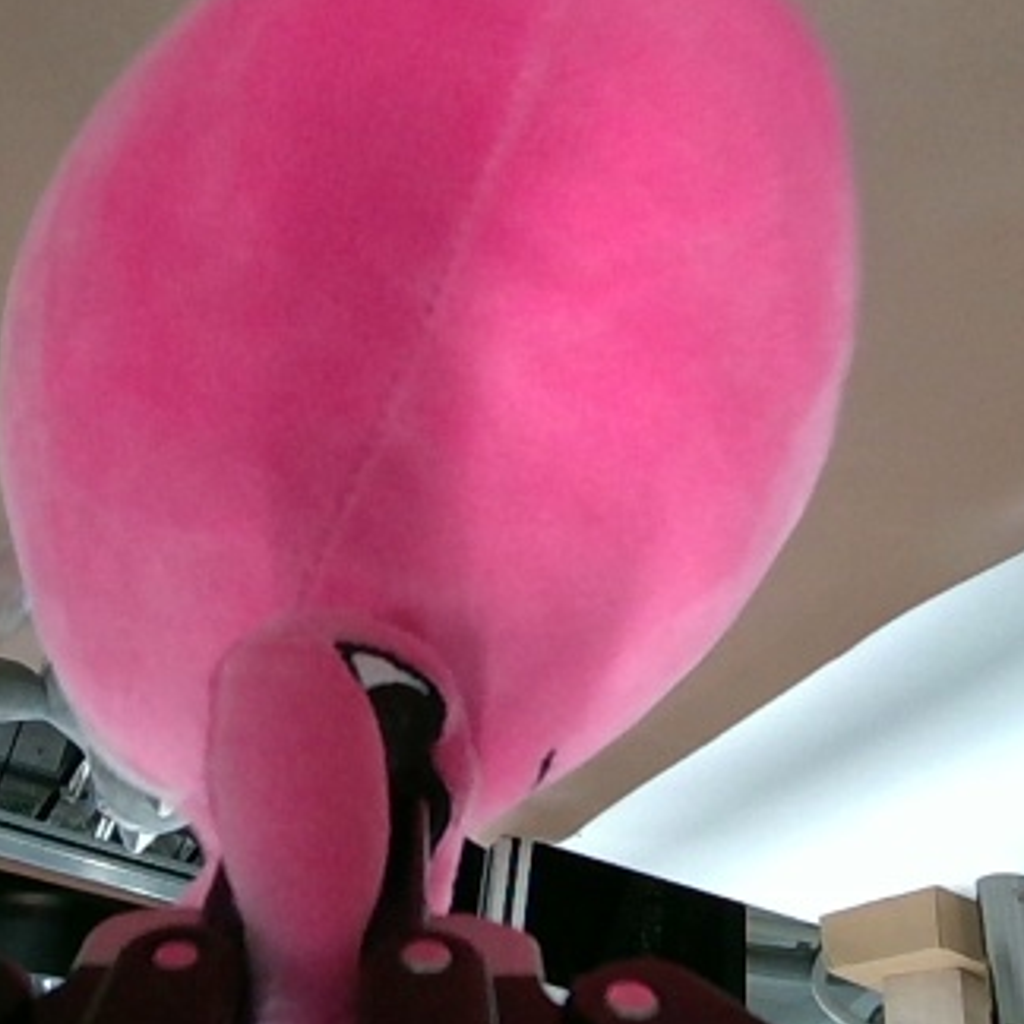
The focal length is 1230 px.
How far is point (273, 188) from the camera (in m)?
0.175
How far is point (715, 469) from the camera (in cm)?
17.9
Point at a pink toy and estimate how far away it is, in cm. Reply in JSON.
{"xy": [431, 314], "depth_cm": 16.6}
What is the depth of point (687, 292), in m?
0.177
